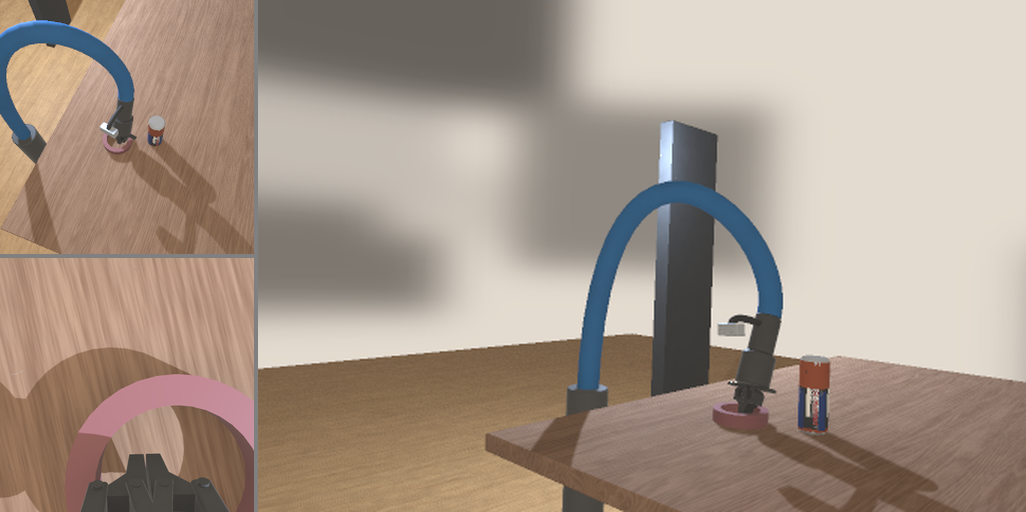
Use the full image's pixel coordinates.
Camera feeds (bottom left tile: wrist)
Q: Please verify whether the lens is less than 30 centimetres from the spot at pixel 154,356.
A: Yes.
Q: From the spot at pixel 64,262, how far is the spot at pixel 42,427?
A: 9.2 centimetres.
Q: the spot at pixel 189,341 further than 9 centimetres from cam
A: Yes.
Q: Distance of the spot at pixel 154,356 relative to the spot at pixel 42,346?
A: 6.2 centimetres.
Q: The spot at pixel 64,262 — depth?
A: 16.5 centimetres.
